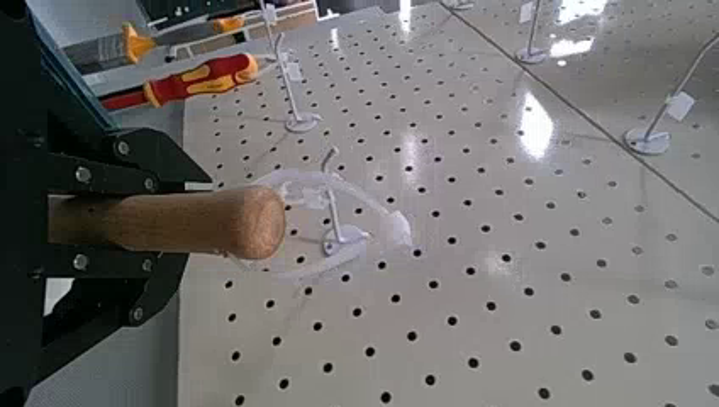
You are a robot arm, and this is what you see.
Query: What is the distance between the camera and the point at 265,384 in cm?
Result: The point at 265,384 sits about 23.3 cm away.
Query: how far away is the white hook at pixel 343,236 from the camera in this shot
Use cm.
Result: 29.5 cm from the camera.
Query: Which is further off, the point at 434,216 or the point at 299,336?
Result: The point at 434,216, it's more distant.
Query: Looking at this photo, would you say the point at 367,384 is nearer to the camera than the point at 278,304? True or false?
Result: true
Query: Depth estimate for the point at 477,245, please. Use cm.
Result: That's 27.9 cm.
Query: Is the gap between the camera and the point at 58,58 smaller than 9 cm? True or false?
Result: false
